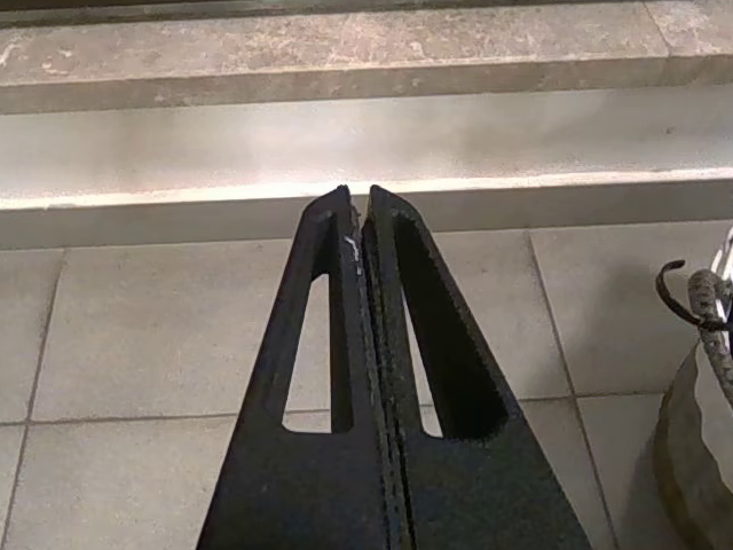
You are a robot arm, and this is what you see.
point (80, 334) z distance from camera: 33.1in
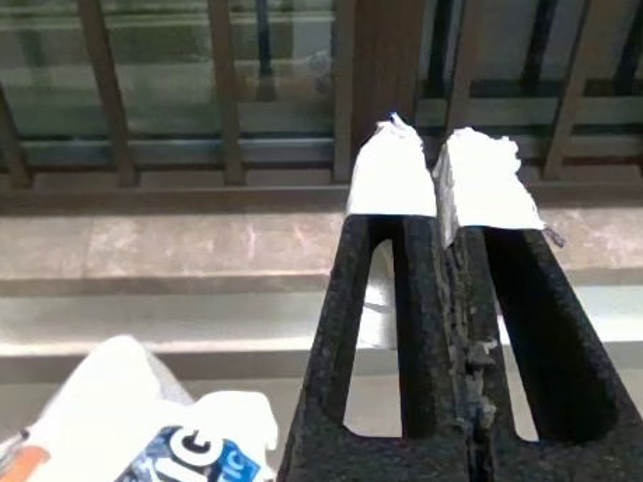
point (527, 16) z distance from camera: 36.0in
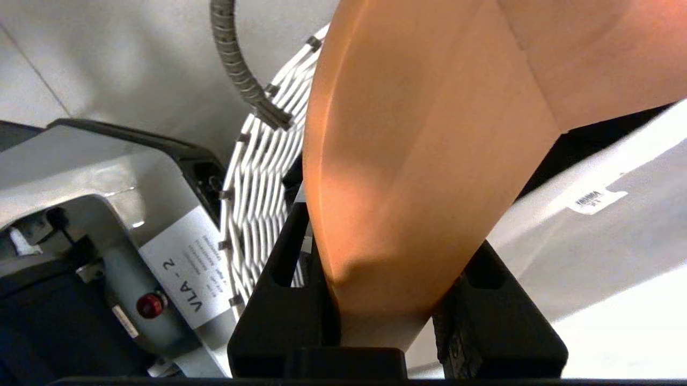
point (39, 312) z distance from camera: 10.4in
